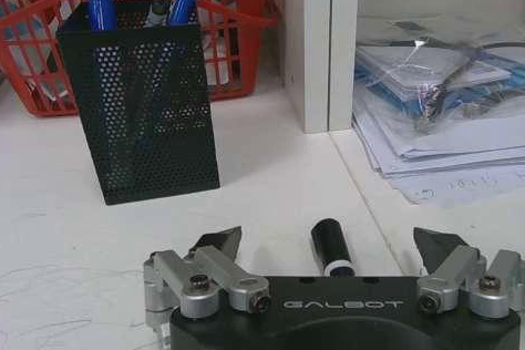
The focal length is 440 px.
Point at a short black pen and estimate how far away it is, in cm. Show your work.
Position in the image: (331, 253)
Endpoints: (313, 254), (346, 244)
Apparent size = √((346 − 313)² + (254 − 244)²) = 34 px
True size ≈ 1.8 cm
Distance from the camera = focal length × true size ÷ apparent size = 440 × 1.8 ÷ 34 = 23.3 cm
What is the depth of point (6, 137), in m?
0.343
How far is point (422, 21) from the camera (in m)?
0.531
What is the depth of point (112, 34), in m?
0.221
